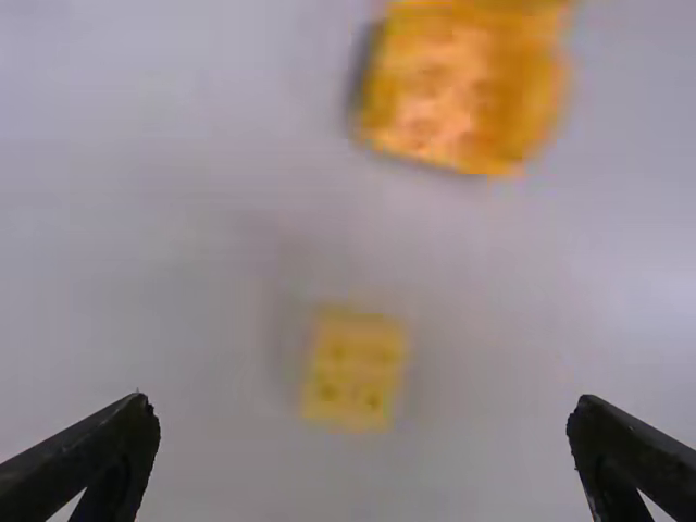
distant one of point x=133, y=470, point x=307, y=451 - Point x=307, y=451.
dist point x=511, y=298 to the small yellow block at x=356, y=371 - 6.7 centimetres.
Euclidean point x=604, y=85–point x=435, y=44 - 6.9 centimetres.
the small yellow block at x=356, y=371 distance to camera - 15.4 centimetres.
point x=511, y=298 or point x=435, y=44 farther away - Point x=511, y=298.
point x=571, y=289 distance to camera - 16.7 centimetres.
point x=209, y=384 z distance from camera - 16.8 centimetres.
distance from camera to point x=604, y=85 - 14.8 centimetres.
